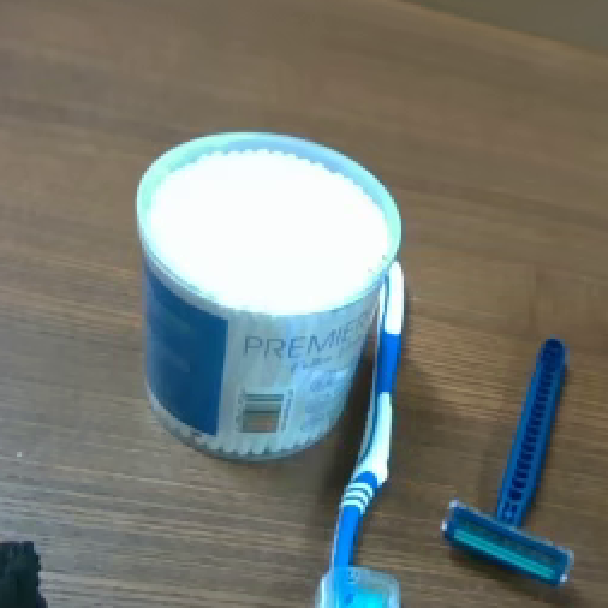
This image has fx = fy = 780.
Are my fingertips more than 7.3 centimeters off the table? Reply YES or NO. YES
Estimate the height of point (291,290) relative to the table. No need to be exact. 8 centimeters
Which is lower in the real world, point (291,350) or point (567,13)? Point (567,13)
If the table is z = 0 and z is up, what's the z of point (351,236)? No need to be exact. 8 centimeters
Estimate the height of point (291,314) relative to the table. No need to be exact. 7 centimeters
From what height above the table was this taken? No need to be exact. 23 centimeters
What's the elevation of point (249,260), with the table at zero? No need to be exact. 8 centimeters
